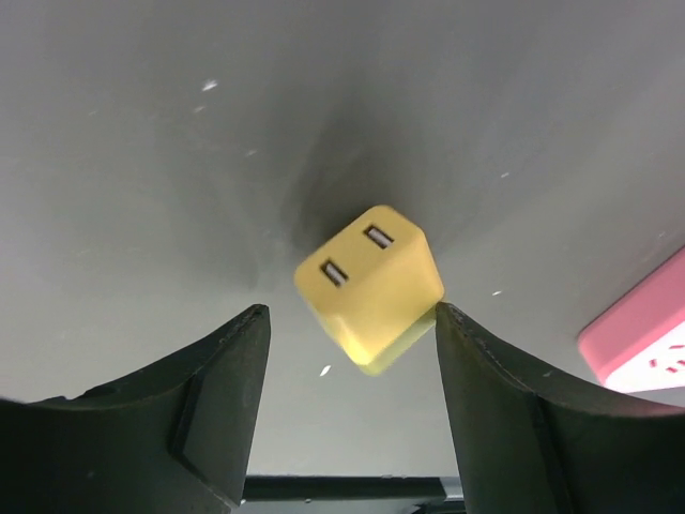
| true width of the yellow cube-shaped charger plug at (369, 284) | 4 centimetres. |
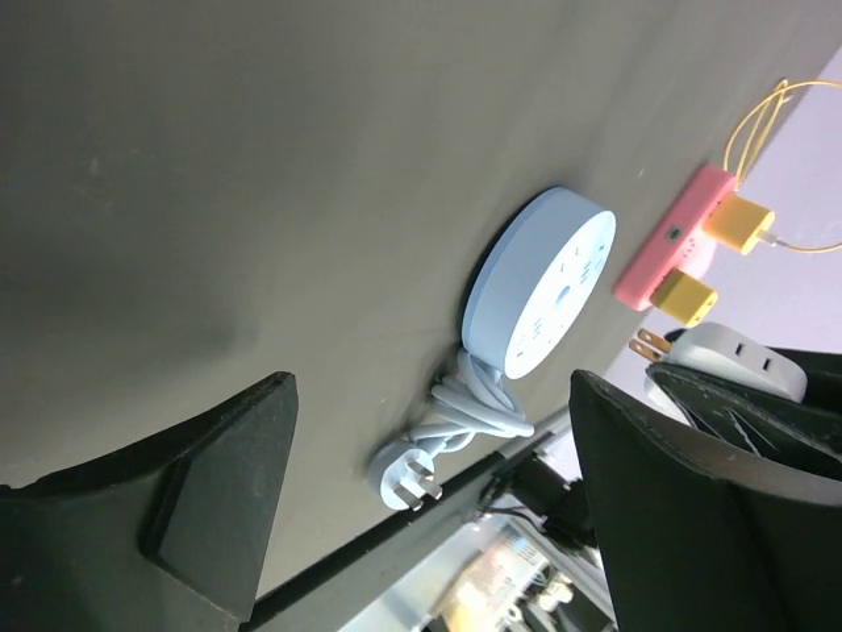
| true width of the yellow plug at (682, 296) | 5 centimetres. |
